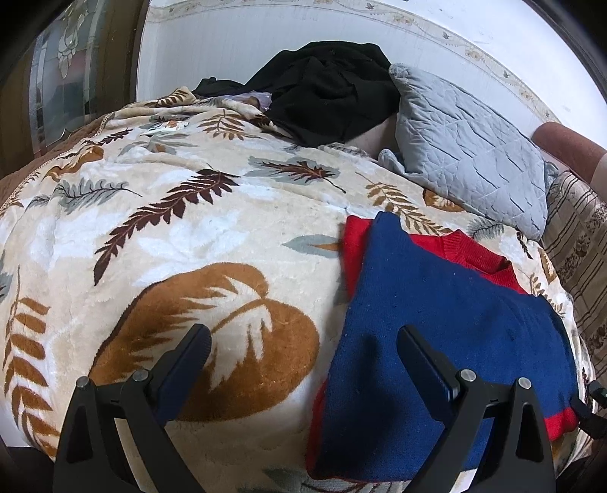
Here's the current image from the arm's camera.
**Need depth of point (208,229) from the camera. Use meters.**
0.201 meters

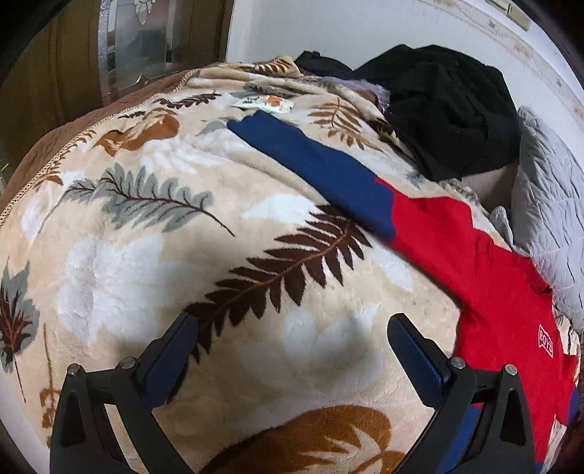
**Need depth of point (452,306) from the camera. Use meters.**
0.172 meters

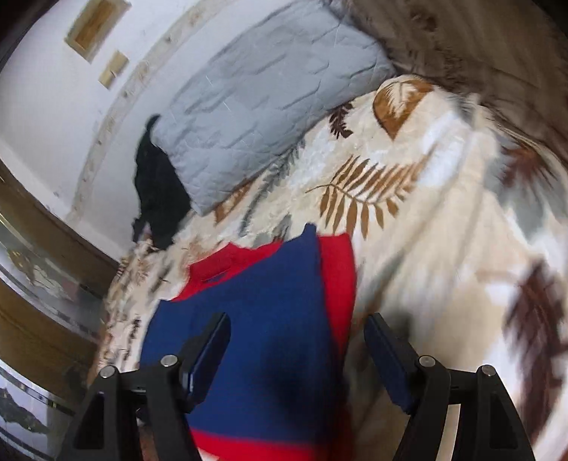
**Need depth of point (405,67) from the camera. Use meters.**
0.340 meters

